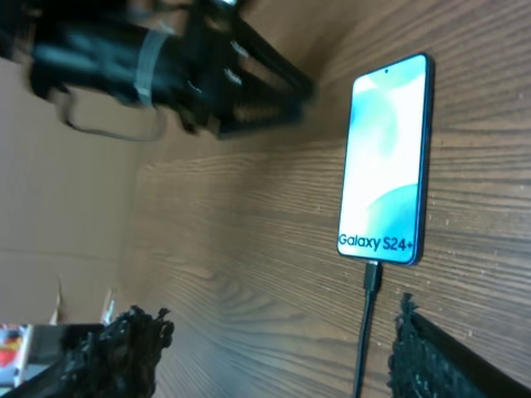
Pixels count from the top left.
**Would the gripper still be short of the phone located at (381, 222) after advancing 10 cm in the direction it points? True or false?**
True.

**lateral delta fingertips to the phone
A rough figure will do.**
7 cm right.

